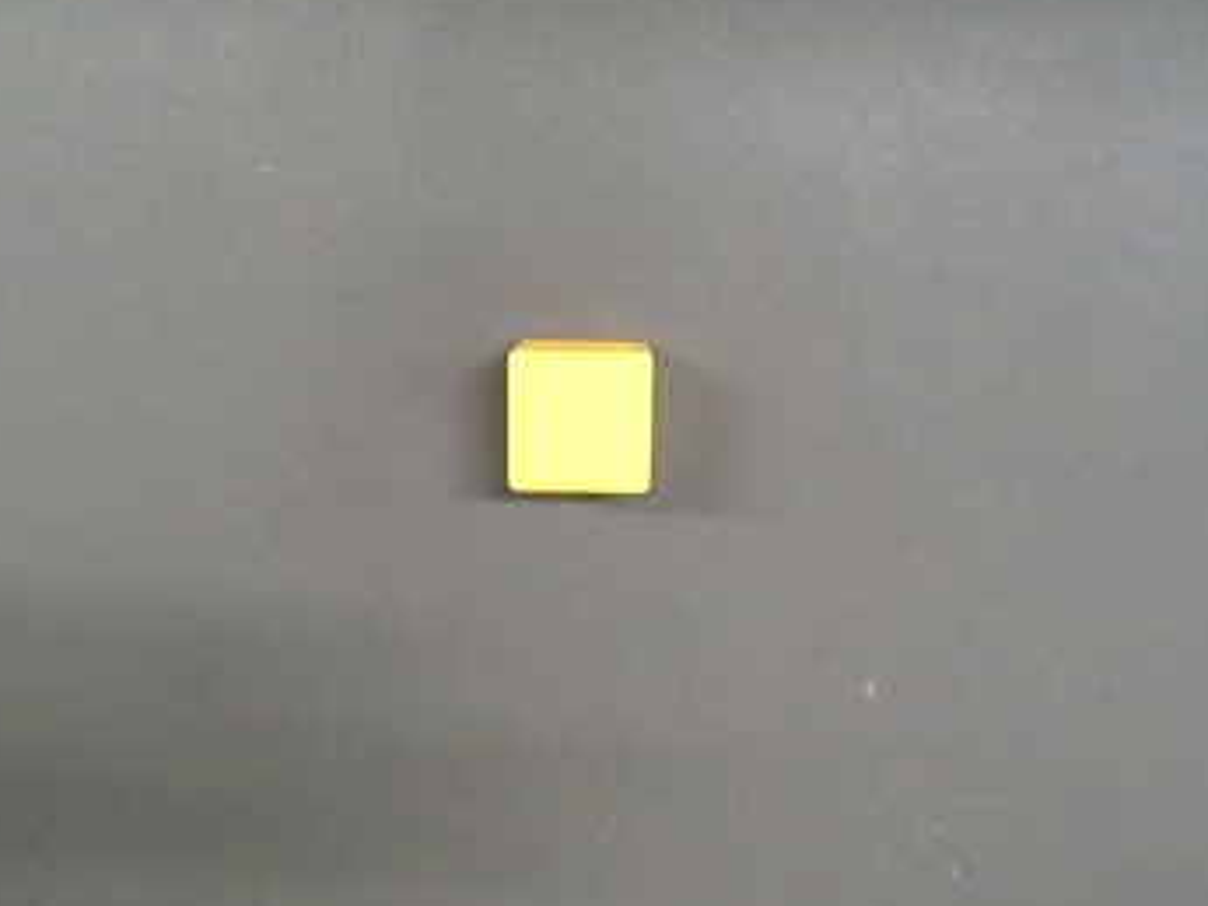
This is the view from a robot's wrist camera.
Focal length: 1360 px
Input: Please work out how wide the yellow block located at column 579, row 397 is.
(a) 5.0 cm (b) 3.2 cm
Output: a
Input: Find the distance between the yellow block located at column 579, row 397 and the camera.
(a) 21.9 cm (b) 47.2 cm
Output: b
